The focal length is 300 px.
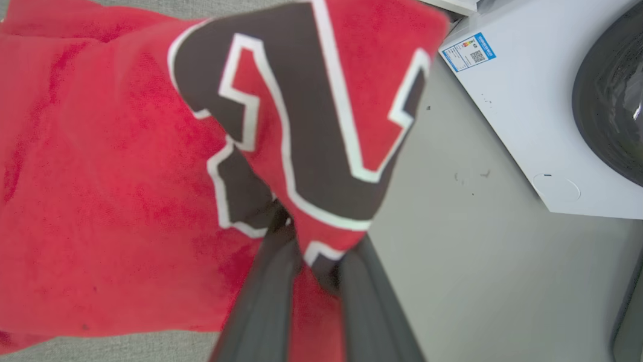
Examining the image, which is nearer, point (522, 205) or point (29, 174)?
point (29, 174)

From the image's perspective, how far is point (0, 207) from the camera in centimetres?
12.2

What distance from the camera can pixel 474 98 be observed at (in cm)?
67.8

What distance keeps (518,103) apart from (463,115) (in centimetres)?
10.8

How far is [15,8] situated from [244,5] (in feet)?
0.405

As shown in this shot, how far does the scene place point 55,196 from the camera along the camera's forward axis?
124 millimetres

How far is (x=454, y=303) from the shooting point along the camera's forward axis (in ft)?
2.122

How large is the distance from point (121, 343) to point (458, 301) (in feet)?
2.152

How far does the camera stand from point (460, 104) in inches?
26.75

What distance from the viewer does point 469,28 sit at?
601 millimetres

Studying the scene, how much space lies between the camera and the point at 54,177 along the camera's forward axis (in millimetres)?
123

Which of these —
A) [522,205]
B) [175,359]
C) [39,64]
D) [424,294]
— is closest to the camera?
[39,64]

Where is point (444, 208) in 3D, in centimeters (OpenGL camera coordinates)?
(26.7, -5.9, -65.3)

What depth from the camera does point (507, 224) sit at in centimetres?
72.3

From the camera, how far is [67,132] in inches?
4.82

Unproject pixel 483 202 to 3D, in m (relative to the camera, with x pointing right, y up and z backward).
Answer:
(0.375, -0.048, -0.698)

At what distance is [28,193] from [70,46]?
0.068 m

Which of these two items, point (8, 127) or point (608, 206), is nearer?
point (8, 127)

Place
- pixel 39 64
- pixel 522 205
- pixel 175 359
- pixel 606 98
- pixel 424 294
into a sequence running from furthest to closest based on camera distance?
pixel 522 205 > pixel 424 294 > pixel 606 98 > pixel 175 359 > pixel 39 64

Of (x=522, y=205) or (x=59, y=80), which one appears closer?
(x=59, y=80)

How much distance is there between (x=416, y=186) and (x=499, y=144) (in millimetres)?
262

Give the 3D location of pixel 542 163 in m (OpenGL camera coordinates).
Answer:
(0.496, 0.040, -0.668)

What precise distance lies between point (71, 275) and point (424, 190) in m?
0.608
